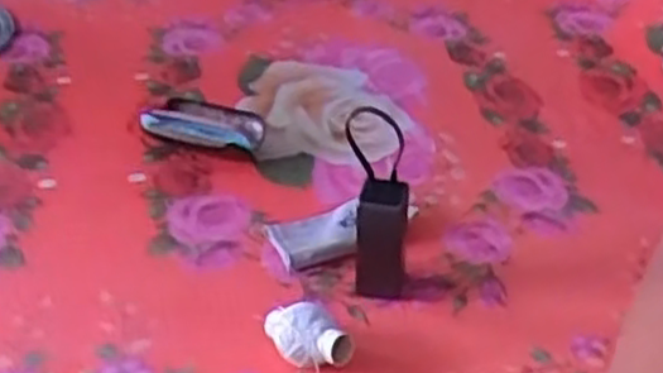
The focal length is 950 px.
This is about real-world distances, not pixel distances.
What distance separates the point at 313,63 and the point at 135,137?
1.043 feet

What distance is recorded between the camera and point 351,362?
3.042 ft

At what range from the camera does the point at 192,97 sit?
1301 millimetres

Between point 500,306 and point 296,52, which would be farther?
point 296,52

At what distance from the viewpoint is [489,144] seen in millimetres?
1279

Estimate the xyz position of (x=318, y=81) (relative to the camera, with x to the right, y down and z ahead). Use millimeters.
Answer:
(-18, -154, 1399)

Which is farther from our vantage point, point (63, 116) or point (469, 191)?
point (63, 116)

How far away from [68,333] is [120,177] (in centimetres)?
25.1

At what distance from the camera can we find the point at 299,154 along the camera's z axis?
1241mm

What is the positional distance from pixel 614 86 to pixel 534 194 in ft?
1.059

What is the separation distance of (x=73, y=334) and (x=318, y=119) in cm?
48.5

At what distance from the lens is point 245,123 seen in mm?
1241

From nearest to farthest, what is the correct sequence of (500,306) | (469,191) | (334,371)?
(334,371), (500,306), (469,191)

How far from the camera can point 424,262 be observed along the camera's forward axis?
1.069 m

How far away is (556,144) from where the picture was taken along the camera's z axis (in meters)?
1.297

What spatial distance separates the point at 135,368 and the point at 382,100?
55.7 cm

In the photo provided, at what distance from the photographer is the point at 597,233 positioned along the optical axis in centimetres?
112.8

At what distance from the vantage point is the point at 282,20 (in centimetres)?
154.0

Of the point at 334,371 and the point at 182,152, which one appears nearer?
the point at 334,371

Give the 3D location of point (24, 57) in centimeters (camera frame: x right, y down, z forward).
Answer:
(-44.5, -18.7, 141.8)

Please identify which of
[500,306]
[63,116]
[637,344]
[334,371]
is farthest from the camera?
[63,116]

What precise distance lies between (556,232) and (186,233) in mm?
439

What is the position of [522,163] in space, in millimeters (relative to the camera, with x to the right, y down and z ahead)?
(254, -30, 1254)
